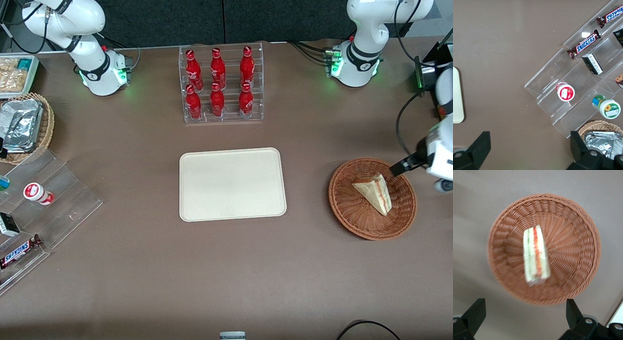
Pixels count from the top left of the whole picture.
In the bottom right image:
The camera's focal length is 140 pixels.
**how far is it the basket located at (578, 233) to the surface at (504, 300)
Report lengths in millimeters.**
315

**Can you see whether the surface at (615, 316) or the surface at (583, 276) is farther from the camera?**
surface at (615, 316)

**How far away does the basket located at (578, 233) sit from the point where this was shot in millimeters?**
380

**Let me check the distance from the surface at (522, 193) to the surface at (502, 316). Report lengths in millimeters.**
397

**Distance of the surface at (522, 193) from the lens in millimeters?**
381

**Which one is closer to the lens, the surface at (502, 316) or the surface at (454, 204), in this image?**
surface at (454, 204)

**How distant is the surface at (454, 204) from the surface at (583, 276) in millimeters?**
421

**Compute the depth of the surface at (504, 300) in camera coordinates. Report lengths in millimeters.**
453

